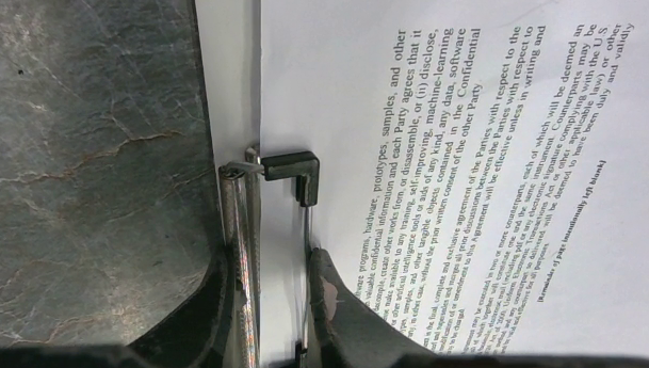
Operator: What is the distance between the camera and the spot at pixel (618, 48) (millimetres)?
Robot: 149 mm
Operator: For the log: distance between the spot at pixel (331, 98) and the spot at pixel (483, 152) (millimetres)?
Robot: 57 mm
Operator: From where this photo was taken, how far away is the spot at pixel (483, 152) (millimetres)?
Robot: 154 mm
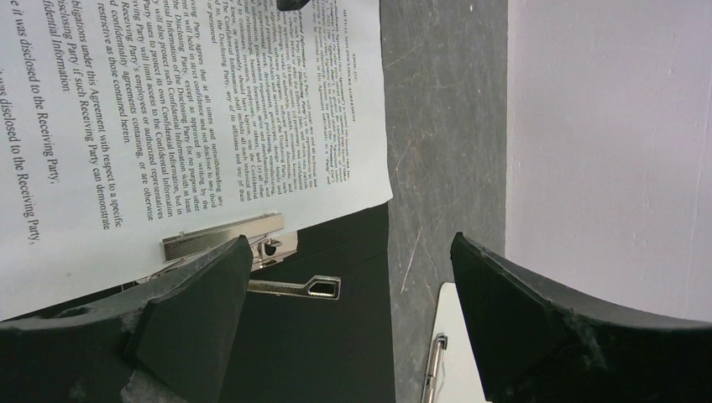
Operator: What is the distance between the camera and the spot at pixel (99, 132) (millimetres)?
Robot: 143 mm
Operator: For the log: distance between the spot at pixel (539, 374) and the spot at pixel (607, 60) (millimetres)?
Robot: 574 mm
Operator: From where this photo was taken, how far away is the spot at pixel (480, 183) (millimetres)?
Robot: 493 mm
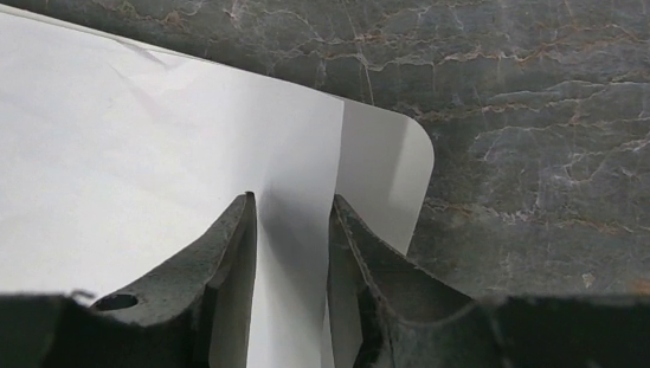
Operator: What is the distance between the camera and the spot at pixel (160, 199) (millimetres)?
Robot: 220 mm
Operator: For the log: distance between the spot at pixel (359, 15) and the spot at pixel (394, 292) (millimetres)?
Robot: 150 mm
Operator: From where this photo was taken, how far away is the spot at pixel (249, 179) (millimetres)?
Robot: 213 mm
